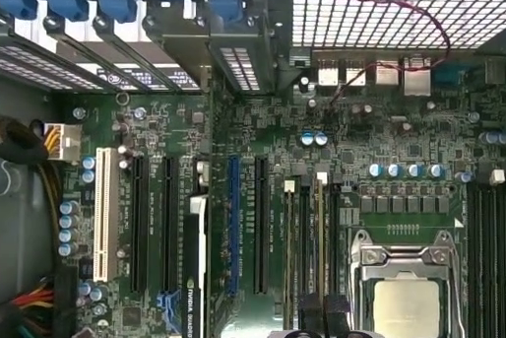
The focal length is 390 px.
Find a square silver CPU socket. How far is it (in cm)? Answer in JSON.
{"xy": [407, 300], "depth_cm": 25.5}
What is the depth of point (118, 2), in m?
0.146
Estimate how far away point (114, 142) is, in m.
0.264
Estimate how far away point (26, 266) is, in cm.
23.5
